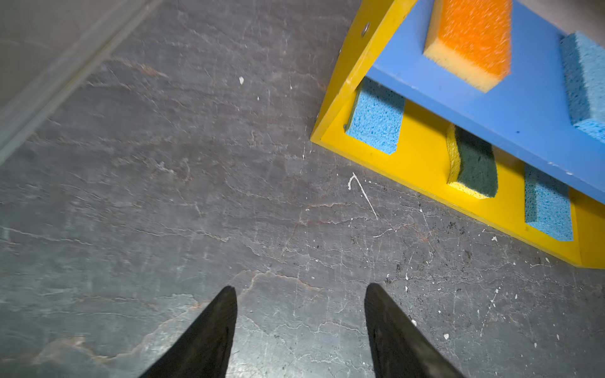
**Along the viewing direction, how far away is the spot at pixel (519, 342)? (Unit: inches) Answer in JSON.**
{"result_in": 11.8}

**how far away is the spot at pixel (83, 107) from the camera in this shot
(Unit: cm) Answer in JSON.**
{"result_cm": 24.1}

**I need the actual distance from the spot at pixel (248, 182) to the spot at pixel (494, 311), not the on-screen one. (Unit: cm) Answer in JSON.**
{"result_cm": 38.7}

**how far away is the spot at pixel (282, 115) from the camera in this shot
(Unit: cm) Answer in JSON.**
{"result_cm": 30.0}

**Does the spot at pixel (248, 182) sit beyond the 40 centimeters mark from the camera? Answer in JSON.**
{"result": false}

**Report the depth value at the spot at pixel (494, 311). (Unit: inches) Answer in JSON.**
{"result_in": 11.9}

